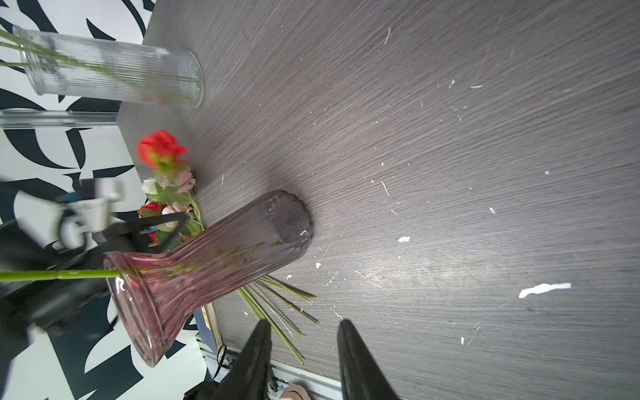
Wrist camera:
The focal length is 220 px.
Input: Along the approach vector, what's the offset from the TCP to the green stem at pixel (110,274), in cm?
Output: Estimated 6.6 centimeters.
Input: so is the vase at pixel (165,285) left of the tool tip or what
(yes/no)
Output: Yes.
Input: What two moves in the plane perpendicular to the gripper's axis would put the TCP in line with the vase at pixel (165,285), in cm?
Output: Shift 11.0 centimeters left and 4.8 centimeters down.
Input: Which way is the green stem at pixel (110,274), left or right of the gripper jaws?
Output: left
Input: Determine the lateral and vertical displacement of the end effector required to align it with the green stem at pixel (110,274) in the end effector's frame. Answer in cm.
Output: It's 14.4 centimeters left and 3.2 centimeters down.
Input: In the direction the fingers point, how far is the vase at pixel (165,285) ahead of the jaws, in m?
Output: About 0.071 meters.
